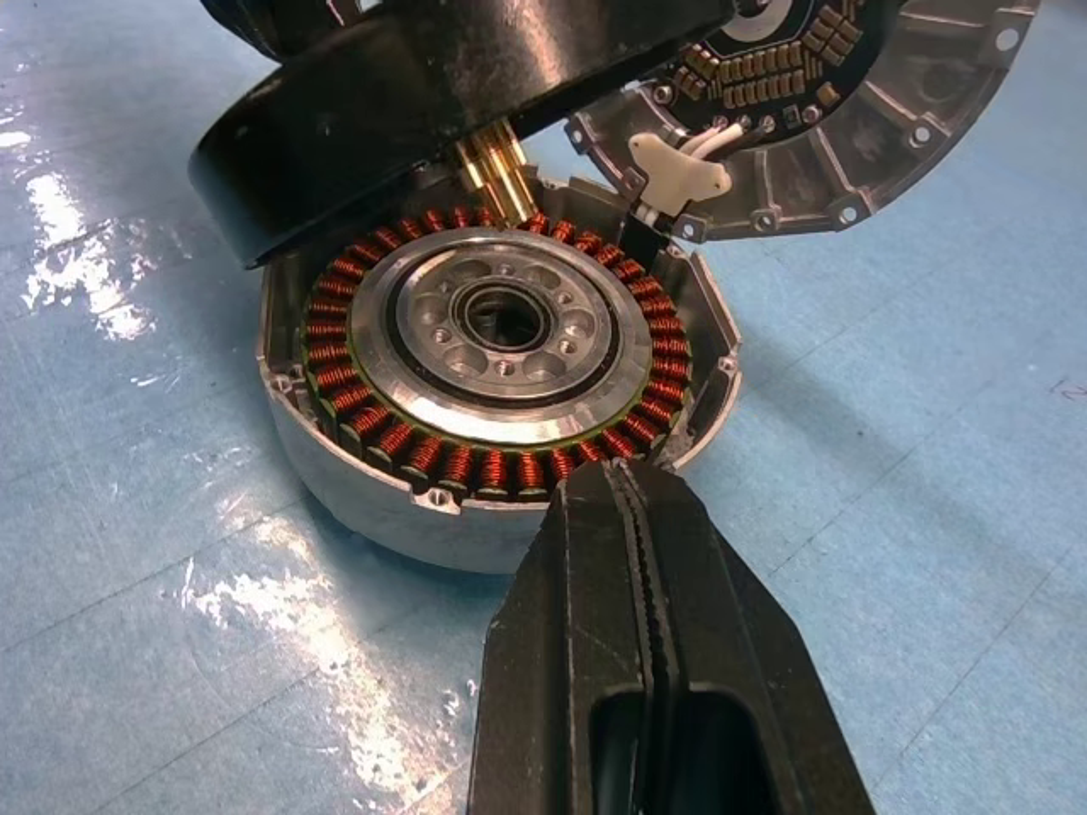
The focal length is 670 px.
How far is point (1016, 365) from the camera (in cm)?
19.8
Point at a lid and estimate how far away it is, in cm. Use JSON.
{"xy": [851, 94], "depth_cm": 12.4}
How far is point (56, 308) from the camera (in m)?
0.16
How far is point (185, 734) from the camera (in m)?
0.11
